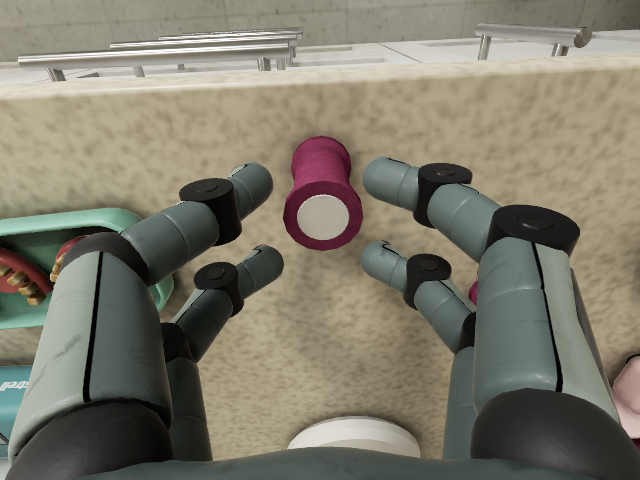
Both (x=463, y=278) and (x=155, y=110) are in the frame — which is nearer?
(x=155, y=110)

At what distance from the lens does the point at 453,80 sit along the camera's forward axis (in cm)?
16.9

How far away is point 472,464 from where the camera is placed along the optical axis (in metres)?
0.037

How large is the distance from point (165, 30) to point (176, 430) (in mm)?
1066

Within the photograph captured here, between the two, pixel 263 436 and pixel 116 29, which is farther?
pixel 116 29

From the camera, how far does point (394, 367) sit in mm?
296

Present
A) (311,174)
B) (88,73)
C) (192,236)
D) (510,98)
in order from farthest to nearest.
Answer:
(88,73)
(510,98)
(311,174)
(192,236)

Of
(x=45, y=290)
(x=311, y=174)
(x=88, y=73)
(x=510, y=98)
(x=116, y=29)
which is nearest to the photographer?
(x=311, y=174)

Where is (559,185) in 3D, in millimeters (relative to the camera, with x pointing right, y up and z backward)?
(143, 32, -201)

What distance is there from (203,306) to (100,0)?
108.9 cm

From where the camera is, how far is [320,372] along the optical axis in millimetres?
298

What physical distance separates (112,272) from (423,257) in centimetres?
10.2

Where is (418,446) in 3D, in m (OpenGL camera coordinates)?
(0.104, -0.217, -0.355)

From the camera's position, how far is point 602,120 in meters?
0.180

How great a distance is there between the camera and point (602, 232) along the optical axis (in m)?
0.220

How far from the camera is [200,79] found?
177 mm

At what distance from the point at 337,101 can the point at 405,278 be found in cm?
10.0

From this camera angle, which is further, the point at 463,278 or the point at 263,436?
the point at 263,436

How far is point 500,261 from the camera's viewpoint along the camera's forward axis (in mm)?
69

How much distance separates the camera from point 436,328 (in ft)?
0.366

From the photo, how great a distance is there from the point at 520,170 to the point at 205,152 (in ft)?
0.591

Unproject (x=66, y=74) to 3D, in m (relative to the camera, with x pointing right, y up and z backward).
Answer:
(-0.388, 0.253, -0.517)

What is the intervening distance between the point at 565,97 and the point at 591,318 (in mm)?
184
